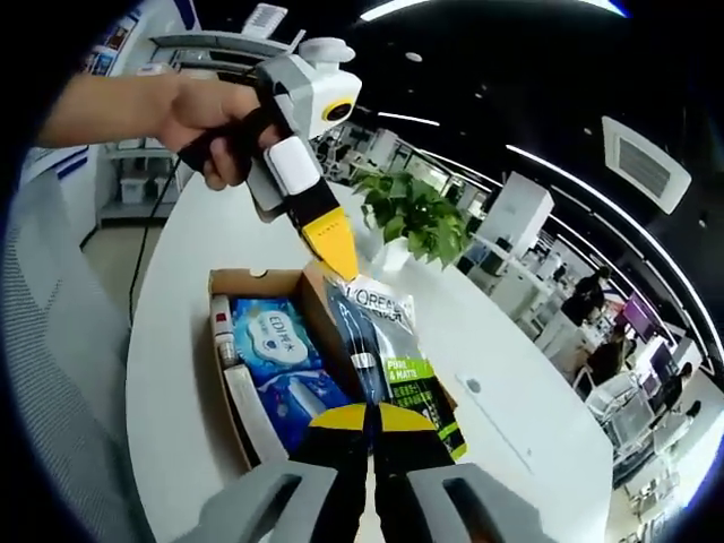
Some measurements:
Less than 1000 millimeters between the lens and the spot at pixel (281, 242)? Yep
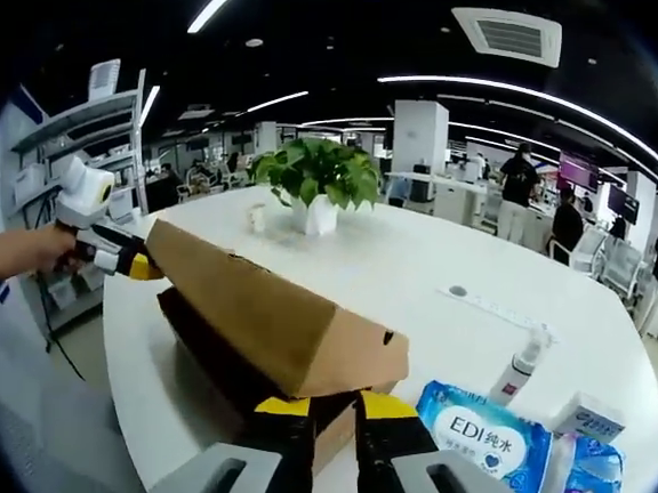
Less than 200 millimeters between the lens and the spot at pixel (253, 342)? Yep
